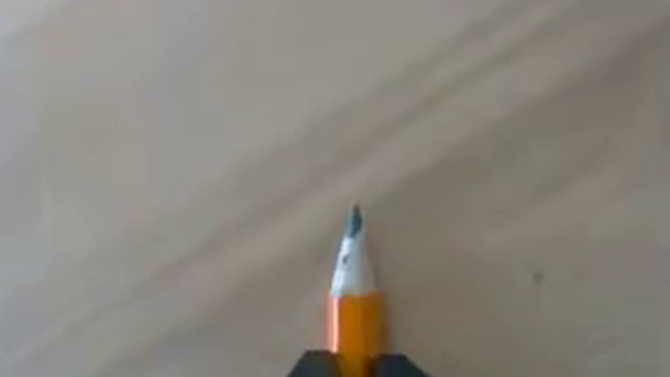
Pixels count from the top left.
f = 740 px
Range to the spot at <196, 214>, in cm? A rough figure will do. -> 10cm
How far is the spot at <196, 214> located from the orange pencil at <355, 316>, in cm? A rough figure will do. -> 3cm
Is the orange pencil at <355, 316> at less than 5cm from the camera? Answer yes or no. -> No
